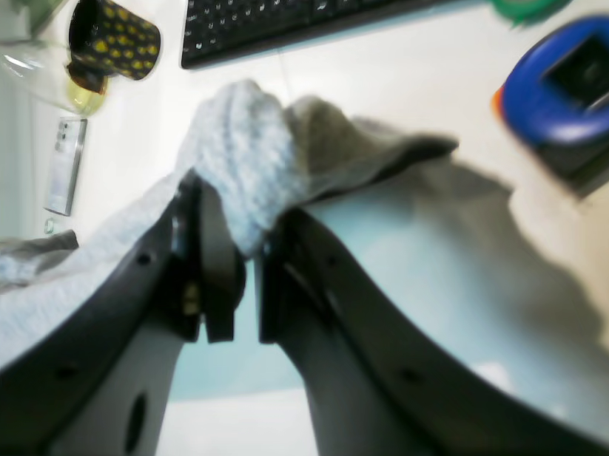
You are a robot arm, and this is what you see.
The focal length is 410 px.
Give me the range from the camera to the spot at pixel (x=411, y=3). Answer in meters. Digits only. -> 0.322
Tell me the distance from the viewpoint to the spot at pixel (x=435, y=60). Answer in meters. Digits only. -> 0.336
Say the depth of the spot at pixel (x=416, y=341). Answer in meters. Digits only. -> 0.068
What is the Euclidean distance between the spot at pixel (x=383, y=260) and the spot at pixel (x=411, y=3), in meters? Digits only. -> 0.198
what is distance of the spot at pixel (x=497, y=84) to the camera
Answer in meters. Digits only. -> 0.311
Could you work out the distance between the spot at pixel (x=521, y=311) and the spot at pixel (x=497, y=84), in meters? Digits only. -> 0.158
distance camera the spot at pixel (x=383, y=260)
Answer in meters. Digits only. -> 0.346
